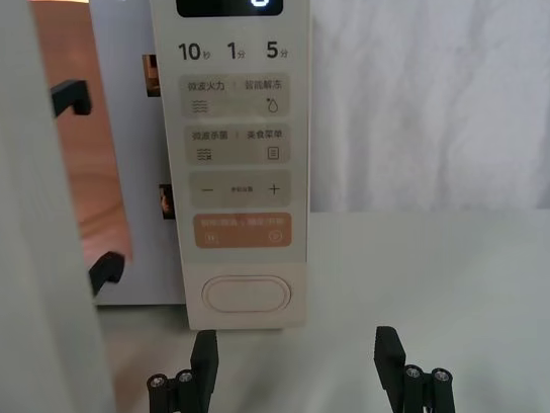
Checking: how far is the orange key at [243, 231] from my camera right now? Report lengths in inches. Number only. Answer: 9.6
Checking: how far is the point at [343, 231] from my camera right now? Report lengths in inches. Number only. Answer: 17.0
Checking: how far is the oval button at [247, 296] from my camera right now? Report lengths in inches. Number only. Answer: 10.3
Checking: how far is the point at [199, 151] from my camera right now? Report lengths in inches. Number only. Answer: 8.9
Checking: how far is the point at [397, 209] from my camera right now? Report lengths in inches. Number only. Answer: 22.8
